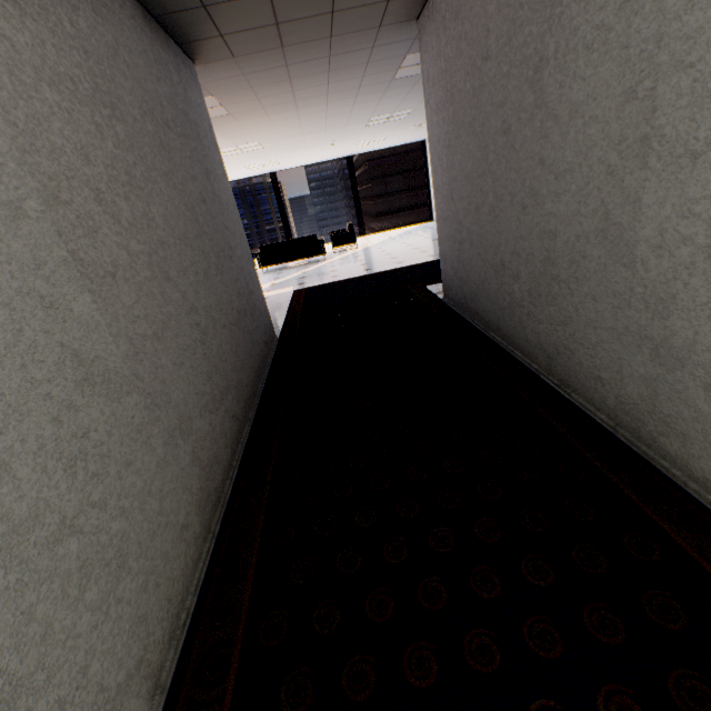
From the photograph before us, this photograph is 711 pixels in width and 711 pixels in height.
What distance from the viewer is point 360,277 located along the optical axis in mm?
7352

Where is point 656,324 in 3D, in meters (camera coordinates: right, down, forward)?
(1.36, -0.14, 1.61)

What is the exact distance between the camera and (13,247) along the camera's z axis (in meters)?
1.08

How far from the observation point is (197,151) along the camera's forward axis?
3041mm

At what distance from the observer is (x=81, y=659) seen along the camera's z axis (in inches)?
39.6

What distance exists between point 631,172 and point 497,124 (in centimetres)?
133

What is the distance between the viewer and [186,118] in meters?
2.94

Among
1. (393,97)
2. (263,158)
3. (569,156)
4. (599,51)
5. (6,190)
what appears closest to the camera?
(6,190)

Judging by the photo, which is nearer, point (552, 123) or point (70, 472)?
point (70, 472)

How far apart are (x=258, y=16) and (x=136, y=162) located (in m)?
2.06

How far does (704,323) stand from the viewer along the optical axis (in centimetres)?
139

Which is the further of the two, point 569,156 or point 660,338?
point 569,156

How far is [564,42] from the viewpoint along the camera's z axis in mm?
1781

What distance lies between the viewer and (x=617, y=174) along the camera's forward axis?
1.64 metres

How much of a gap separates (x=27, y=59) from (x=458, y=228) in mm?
3360

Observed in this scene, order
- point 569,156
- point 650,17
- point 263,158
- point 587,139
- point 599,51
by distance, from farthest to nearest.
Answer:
1. point 263,158
2. point 569,156
3. point 587,139
4. point 599,51
5. point 650,17

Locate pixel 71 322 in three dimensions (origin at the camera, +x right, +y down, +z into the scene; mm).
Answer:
(-989, -114, 1238)

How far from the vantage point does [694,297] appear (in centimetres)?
141

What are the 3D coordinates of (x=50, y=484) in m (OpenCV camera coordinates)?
(-0.88, 0.37, 1.03)

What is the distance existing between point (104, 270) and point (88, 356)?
1.36 ft

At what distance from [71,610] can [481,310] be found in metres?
3.53

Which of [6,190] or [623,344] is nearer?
[6,190]

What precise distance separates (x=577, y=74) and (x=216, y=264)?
2.58 metres
